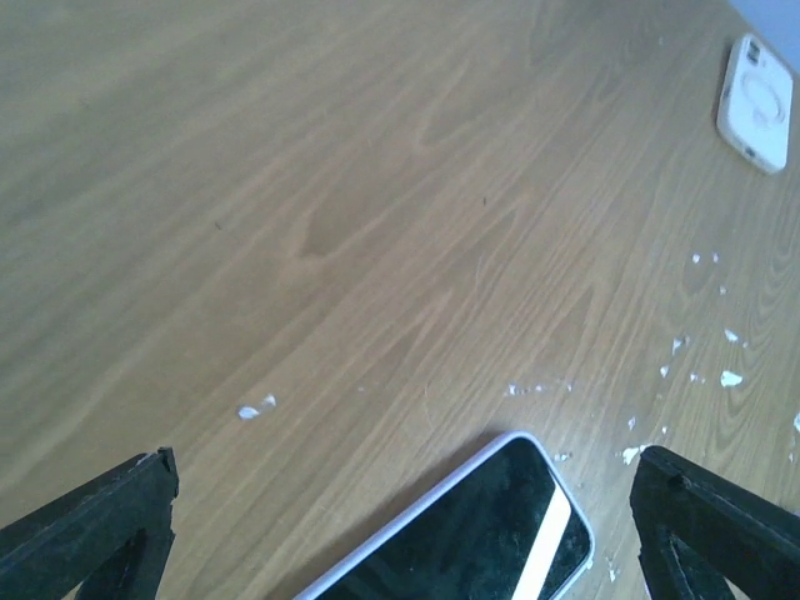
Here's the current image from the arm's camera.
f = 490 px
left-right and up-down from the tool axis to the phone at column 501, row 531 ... right by 4.8 cm, down by 12.4 cm
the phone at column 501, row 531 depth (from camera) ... 23.0 cm
